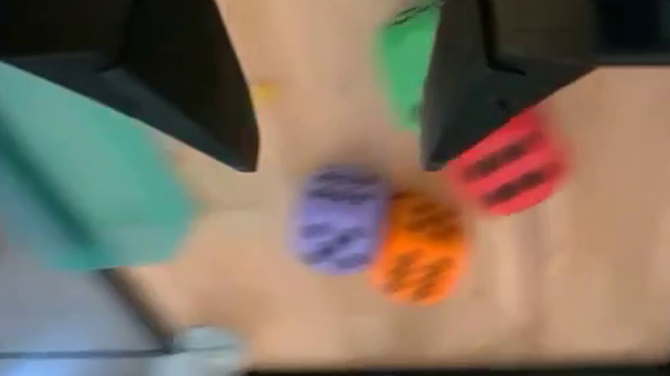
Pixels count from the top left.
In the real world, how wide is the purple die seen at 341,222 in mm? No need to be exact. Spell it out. Eighty-one millimetres.
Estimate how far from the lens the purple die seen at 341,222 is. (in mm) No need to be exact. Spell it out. Three hundred eighty-five millimetres.
